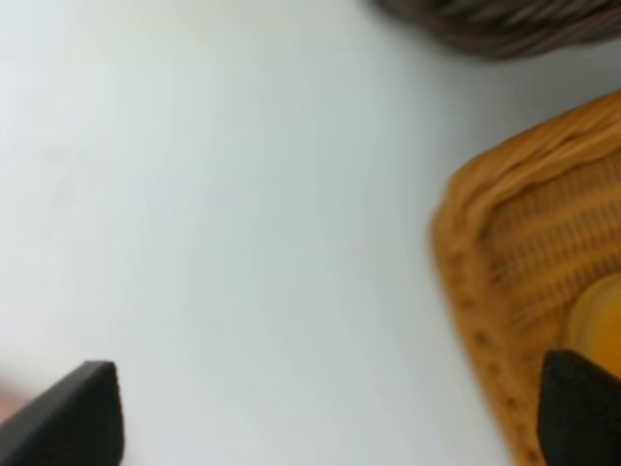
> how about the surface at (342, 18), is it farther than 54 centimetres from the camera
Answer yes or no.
No
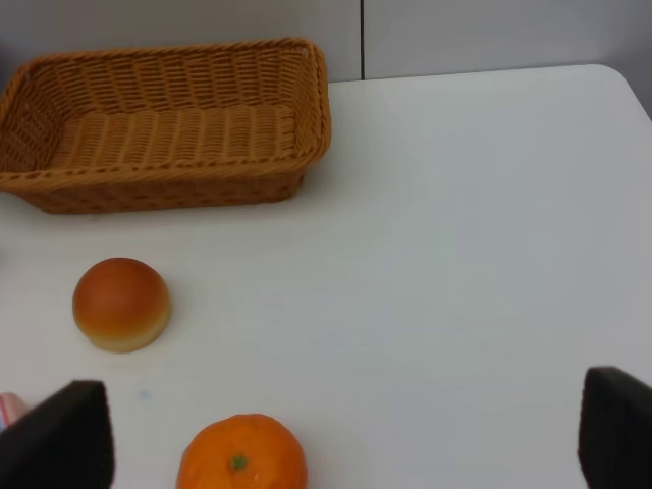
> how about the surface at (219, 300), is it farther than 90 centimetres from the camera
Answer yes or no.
No
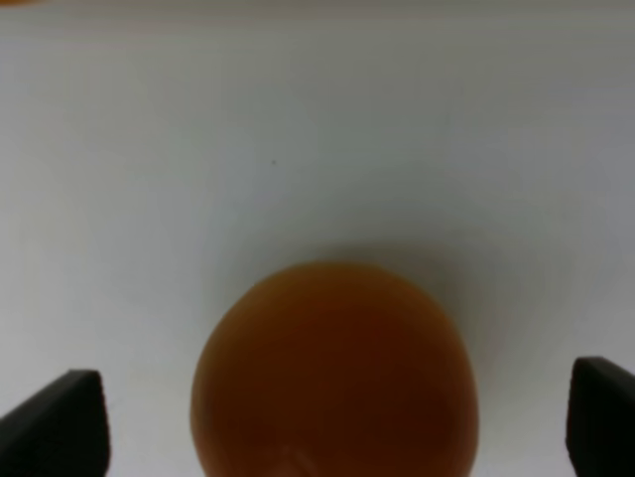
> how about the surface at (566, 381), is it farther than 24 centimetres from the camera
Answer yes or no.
No
